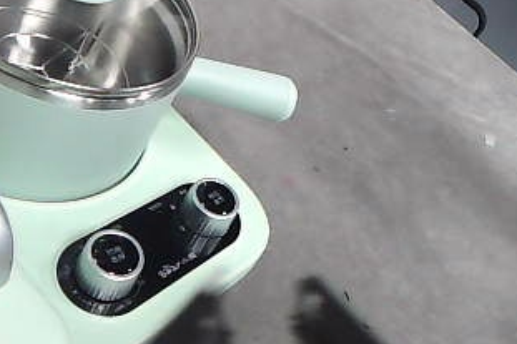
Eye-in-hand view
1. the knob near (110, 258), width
32 mm
